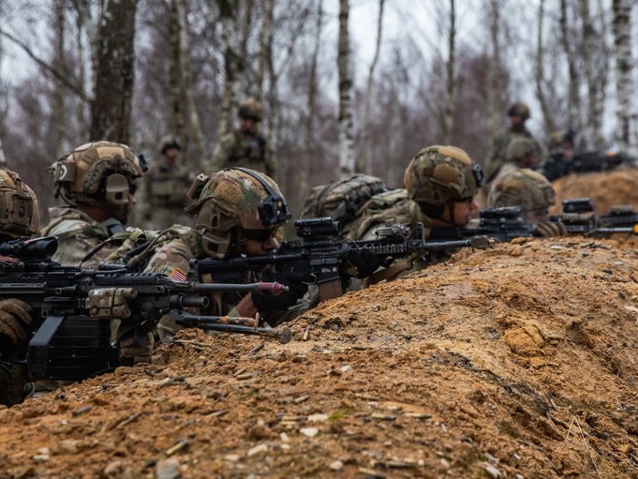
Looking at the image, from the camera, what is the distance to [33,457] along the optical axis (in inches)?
108

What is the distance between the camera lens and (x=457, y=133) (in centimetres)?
4567

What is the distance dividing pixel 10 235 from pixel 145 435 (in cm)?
193

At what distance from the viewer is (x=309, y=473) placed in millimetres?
2594

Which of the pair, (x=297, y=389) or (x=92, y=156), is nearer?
(x=297, y=389)

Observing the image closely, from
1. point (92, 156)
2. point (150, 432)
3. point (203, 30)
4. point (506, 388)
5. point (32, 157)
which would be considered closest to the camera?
point (150, 432)

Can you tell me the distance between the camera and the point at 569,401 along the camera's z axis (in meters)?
3.81

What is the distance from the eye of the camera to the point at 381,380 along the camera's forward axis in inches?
132

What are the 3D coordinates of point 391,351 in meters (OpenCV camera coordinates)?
(0.35, 0.54, 3.74)

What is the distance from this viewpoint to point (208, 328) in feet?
12.1

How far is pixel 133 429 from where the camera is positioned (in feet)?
9.63

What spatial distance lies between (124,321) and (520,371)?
201cm

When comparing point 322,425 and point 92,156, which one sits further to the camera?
point 92,156

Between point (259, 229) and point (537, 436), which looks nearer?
point (537, 436)

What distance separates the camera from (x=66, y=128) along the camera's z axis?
32.6 meters

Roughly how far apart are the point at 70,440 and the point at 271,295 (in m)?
2.44

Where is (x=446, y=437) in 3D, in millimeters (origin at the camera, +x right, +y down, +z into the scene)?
(477, 740, 2907)

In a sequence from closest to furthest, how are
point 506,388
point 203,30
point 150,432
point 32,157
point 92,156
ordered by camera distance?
point 150,432
point 506,388
point 92,156
point 203,30
point 32,157

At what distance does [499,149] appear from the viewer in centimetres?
1450

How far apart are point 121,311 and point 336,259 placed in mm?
1937

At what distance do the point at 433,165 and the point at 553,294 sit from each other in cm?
202

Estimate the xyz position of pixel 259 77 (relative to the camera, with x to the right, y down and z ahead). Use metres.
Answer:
(-1.31, -3.59, 17.23)

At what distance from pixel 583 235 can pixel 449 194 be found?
7.87 ft
